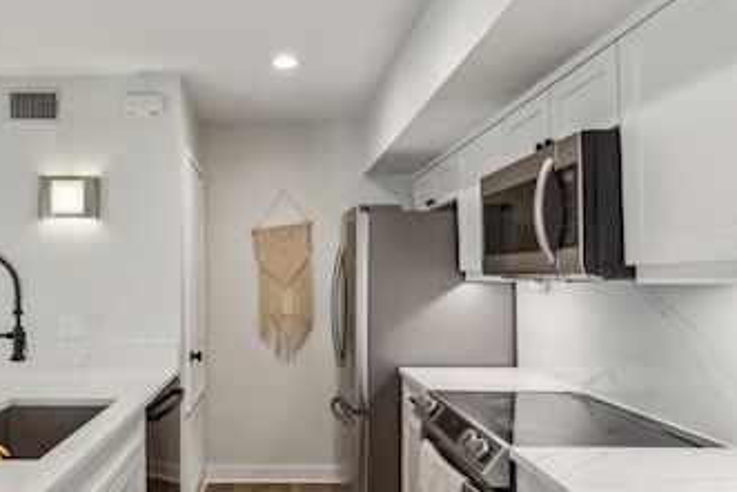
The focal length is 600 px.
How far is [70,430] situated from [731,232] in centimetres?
217

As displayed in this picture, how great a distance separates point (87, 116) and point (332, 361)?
2.33 metres

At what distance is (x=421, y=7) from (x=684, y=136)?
4.83 ft

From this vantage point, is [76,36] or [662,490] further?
[76,36]

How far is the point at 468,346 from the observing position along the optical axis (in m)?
3.34

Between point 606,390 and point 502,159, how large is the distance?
1019 millimetres

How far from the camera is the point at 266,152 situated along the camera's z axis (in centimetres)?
439

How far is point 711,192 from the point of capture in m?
1.48

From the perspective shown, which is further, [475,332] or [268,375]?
[268,375]

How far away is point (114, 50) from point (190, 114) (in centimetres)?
83

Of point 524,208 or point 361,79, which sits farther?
point 361,79

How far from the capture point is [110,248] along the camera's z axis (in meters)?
3.24

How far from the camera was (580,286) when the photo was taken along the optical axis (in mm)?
2719

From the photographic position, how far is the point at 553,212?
193 cm

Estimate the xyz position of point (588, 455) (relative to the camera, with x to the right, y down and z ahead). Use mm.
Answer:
(572, 565, 1695)

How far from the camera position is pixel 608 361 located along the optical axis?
2.50 metres

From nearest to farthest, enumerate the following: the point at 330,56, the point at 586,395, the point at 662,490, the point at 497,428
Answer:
the point at 662,490 → the point at 497,428 → the point at 586,395 → the point at 330,56

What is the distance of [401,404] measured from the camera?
326 cm

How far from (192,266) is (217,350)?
0.89m

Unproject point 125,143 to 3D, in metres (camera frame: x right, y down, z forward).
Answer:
(-1.38, -0.58, 3.29)

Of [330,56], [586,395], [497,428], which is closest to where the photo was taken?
[497,428]

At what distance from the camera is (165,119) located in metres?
3.34

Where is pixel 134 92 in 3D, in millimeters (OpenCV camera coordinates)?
(-1330, -863, 3304)
